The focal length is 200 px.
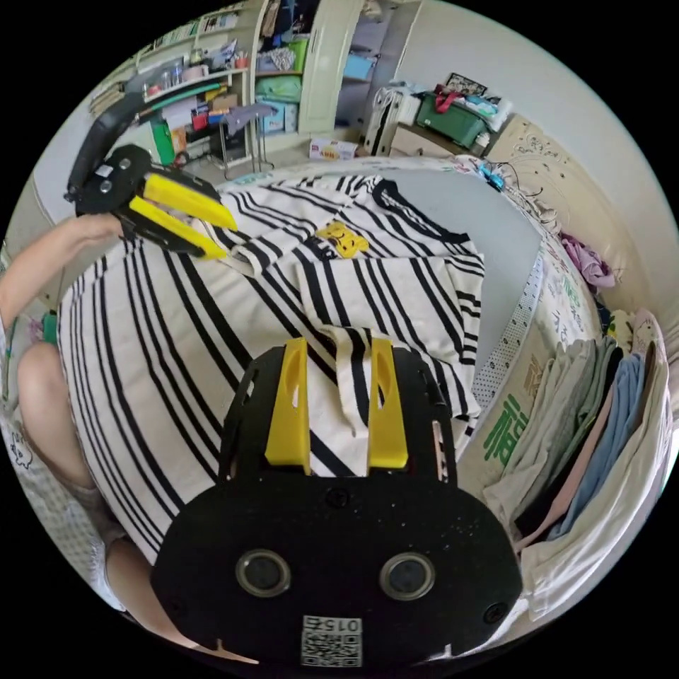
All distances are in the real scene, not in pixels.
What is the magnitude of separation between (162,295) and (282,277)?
174 millimetres

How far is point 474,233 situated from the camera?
39.9cm

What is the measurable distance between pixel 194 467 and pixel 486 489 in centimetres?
37.8

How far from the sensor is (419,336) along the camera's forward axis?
0.241 m

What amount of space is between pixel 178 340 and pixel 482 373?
41.6cm

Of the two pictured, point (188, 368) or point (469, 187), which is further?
point (469, 187)

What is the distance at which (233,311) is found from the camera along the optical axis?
213 millimetres

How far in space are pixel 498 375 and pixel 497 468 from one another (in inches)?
5.92

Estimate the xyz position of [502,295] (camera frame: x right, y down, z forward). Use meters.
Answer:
(0.349, -0.100, 0.330)

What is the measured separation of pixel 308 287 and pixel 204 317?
13.2 cm

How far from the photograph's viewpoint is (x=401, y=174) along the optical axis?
46.3 centimetres

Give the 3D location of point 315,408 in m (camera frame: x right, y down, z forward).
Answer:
(-0.022, 0.065, 0.190)

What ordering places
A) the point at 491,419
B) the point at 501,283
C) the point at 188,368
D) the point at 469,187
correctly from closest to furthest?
1. the point at 188,368
2. the point at 491,419
3. the point at 501,283
4. the point at 469,187

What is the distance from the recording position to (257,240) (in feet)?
0.825

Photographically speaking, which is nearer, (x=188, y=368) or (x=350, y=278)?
(x=188, y=368)

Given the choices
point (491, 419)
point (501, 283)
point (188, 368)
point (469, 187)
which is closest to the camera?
point (188, 368)

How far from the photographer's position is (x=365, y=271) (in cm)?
26.0

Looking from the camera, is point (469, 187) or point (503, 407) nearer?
point (503, 407)

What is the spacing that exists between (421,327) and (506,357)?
0.194 meters

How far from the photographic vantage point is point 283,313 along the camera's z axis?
0.730 ft

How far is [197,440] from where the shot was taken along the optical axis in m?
0.158

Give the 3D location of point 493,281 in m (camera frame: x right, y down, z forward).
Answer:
(0.333, -0.132, 0.339)

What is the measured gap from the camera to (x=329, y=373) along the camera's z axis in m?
0.204
